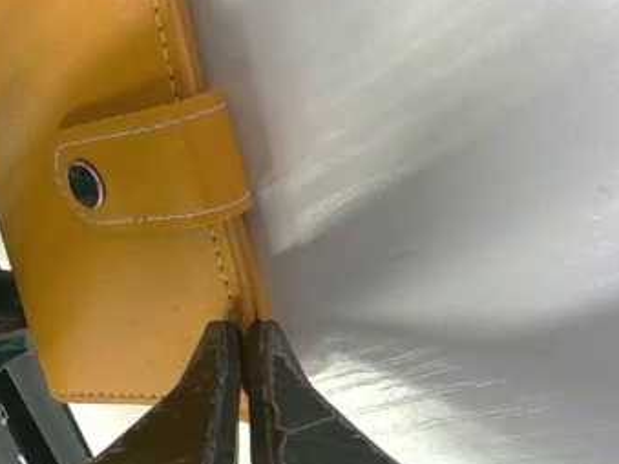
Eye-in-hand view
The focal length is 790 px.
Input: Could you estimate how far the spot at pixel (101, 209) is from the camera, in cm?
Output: 14.8 cm
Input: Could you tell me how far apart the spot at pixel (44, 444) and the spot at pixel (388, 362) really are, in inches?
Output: 5.9 in
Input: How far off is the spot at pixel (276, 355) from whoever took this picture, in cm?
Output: 12.0 cm
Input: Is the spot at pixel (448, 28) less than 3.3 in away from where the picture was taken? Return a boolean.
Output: false
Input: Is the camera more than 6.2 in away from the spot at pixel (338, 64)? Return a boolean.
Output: false
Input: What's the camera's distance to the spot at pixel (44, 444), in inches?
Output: 9.6 in
